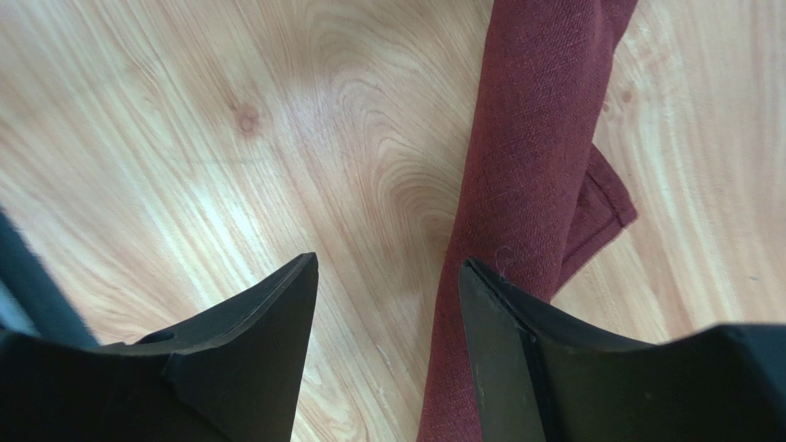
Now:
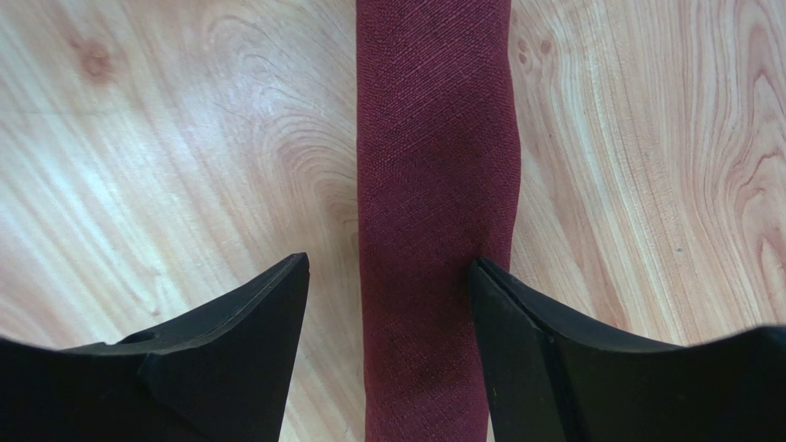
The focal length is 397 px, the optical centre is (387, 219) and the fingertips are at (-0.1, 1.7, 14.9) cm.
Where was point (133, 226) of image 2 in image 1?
[268, 255]
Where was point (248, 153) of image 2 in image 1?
[366, 193]
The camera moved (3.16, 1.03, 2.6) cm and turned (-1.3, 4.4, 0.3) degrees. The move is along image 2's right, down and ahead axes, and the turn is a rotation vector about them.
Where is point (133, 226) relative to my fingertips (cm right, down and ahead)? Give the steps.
In image 1: (268, 255)
Lens distortion: small
Corrected for the turn = (268, 255) rotated by (1.3, -4.4, -0.3) degrees = (234, 247)
Parallax in x = 234 - 133 = 101 px
Pixels from centre = 234 - 387 = -153 px
Depth = (focal length * move right - pixels from centre * move ahead) / parallax = (397 * 3.16 - (-153) * 2.6) / 101 = (1254.52 - (-397.8)) / 101 = 1652.32 / 101 = 16.4 cm
Right of the camera ~ -10.7 cm
Down from the camera ~ 0.3 cm
From the fingertips = (right, down, depth) - fingertips = (-10.7, 0.3, 16.4) - (-0.1, 1.7, 14.9) = (-10.6, -1.4, 1.5) cm
Is that point where the fingertips would close? no
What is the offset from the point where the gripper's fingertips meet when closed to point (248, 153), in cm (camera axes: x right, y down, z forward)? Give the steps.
In image 1: (366, 193)
Lens distortion: small
Corrected for the turn = (366, 193) rotated by (1.3, -4.4, -0.3) degrees = (335, 184)
Parallax in x = 335 - 248 = 87 px
Pixels from centre = 335 - 387 = -52 px
Depth = (focal length * move right - pixels from centre * move ahead) / parallax = (397 * 3.16 - (-52) * 2.6) / 87 = (1254.52 - (-135.2)) / 87 = 1389.72 / 87 = 16.0 cm
Right of the camera = (x - centre x) * depth / focal length = (248 - 387) * 16.0 / 397 = -5.6 cm
Down from the camera = (y - centre y) * depth / focal length = (153 - 219) * 16.0 / 397 = -2.7 cm
From the fingertips = (right, down, depth) - fingertips = (-5.6, -2.7, 16.0) - (-0.1, 1.7, 14.9) = (-5.5, -4.4, 1.1) cm
Is that point where the fingertips would close? no
